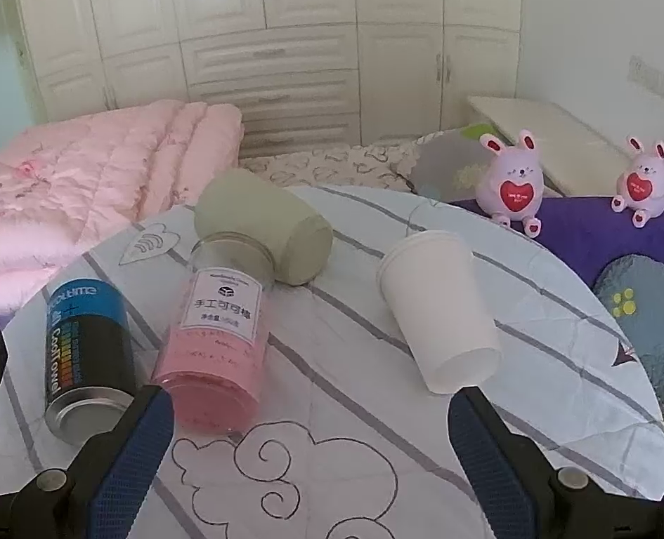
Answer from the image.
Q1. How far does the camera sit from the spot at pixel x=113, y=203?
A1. 33.9 inches

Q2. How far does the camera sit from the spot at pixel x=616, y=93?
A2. 45.4 inches

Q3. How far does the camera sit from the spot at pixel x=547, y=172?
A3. 41.9 inches

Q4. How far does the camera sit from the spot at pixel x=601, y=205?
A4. 27.6 inches

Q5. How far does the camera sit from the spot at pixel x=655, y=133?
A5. 39.2 inches

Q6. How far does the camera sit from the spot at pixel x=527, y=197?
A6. 24.7 inches

